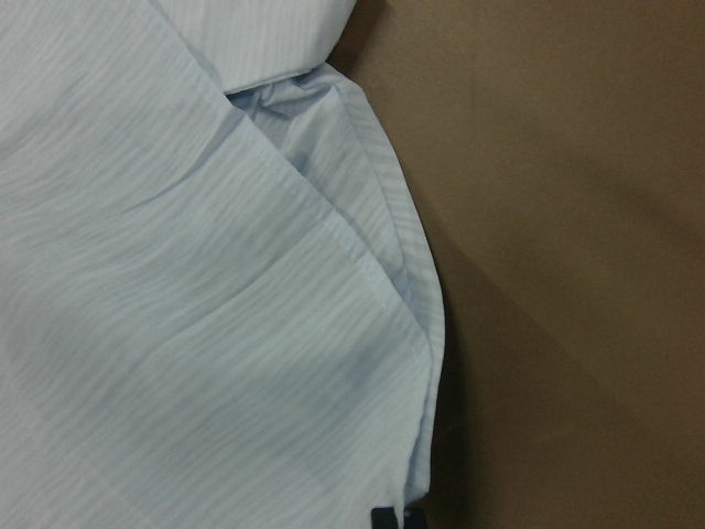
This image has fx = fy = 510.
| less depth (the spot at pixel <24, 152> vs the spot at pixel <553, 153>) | spot at pixel <553, 153> |
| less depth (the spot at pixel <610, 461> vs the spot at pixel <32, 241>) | spot at pixel <610, 461> |
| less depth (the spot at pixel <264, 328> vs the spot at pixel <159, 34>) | spot at pixel <264, 328> |
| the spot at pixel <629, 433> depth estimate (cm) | 16.5 |
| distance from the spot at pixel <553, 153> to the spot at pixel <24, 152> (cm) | 22.9 |
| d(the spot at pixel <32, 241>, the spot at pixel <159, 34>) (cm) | 10.5 |
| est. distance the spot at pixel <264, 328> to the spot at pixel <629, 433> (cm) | 12.8 |
